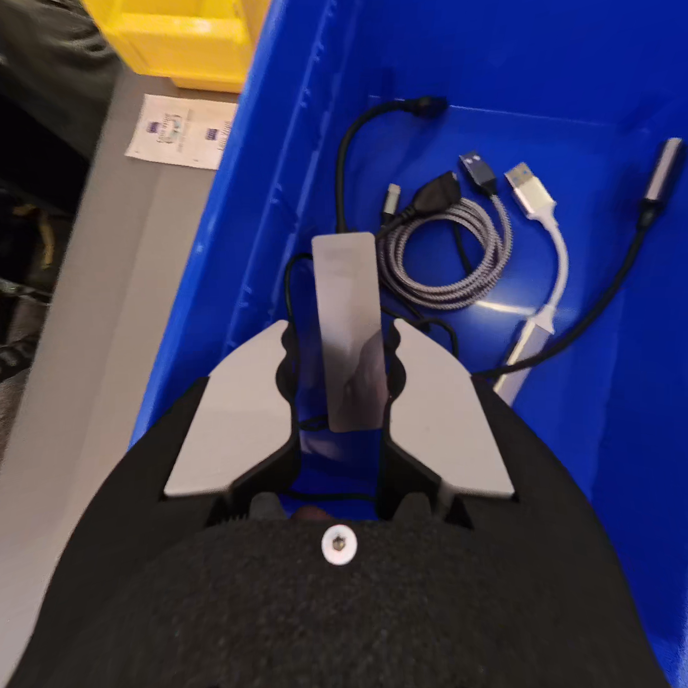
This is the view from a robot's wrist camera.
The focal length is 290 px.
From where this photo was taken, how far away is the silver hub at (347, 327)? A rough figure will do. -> The depth is 6 inches.
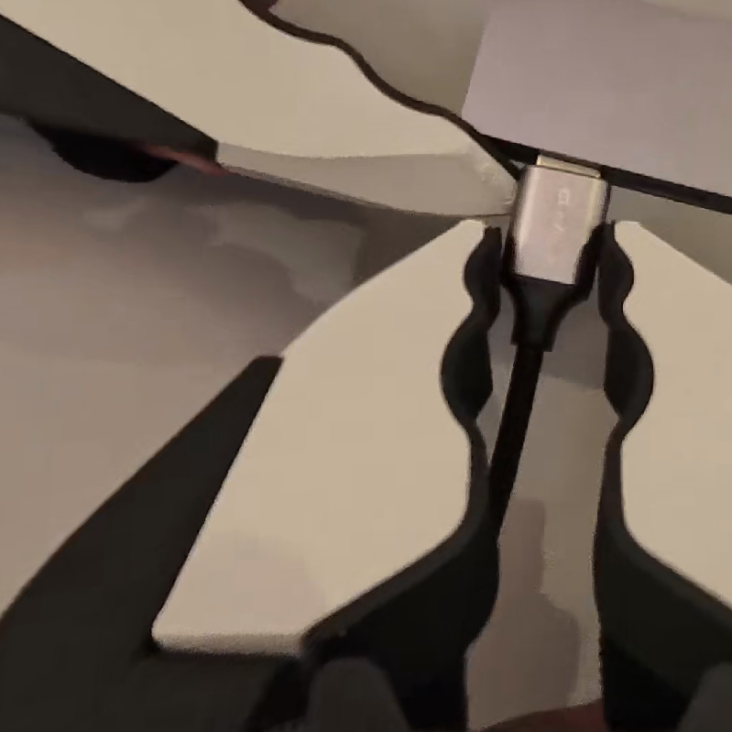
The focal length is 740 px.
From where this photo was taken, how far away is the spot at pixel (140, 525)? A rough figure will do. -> The depth is 3 inches.
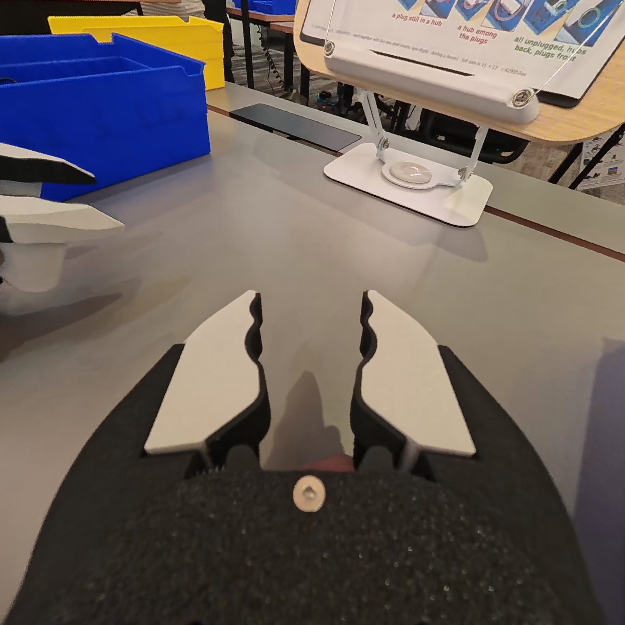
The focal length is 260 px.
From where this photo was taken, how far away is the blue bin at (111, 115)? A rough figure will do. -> The depth is 11 inches.
